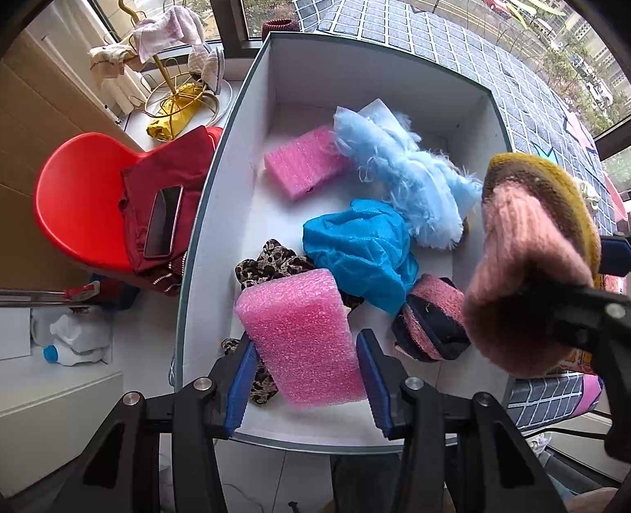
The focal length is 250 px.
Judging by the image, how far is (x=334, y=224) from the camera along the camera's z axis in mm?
179

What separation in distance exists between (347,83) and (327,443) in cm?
27.8

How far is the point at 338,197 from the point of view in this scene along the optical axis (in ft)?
0.71

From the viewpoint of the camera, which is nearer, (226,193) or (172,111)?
(226,193)

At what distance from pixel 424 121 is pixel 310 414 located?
0.29 meters

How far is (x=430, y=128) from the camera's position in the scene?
9.14 inches

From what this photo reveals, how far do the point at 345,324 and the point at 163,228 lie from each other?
0.47 metres

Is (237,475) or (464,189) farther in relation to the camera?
(237,475)

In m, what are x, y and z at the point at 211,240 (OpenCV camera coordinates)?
(-0.059, -0.009, 0.133)

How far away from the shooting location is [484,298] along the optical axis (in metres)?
0.07

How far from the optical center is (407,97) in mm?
196

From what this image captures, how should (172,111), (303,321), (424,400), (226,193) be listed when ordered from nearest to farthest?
(424,400) < (303,321) < (226,193) < (172,111)

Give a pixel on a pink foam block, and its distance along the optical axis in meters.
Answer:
(304,337), 0.100 meters

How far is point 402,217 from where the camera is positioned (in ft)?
0.57

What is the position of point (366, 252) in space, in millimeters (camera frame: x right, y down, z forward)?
(31, -2, 149)

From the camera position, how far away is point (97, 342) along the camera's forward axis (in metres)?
0.59

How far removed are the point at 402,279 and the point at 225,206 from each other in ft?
0.42

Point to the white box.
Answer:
[228, 166]

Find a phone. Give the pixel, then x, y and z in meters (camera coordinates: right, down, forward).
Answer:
(164, 221), at (-0.307, -0.077, 0.442)

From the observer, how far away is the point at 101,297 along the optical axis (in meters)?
0.55
